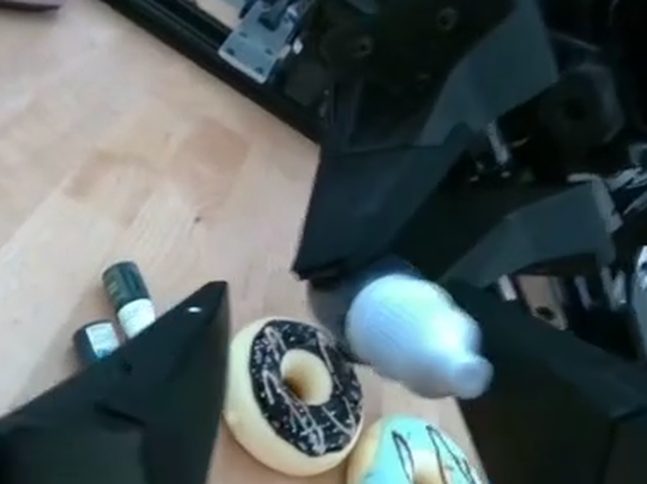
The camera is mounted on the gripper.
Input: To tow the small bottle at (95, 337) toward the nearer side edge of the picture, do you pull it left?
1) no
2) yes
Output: 2
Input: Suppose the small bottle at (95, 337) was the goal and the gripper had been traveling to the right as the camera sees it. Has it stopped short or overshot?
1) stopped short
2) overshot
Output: 2
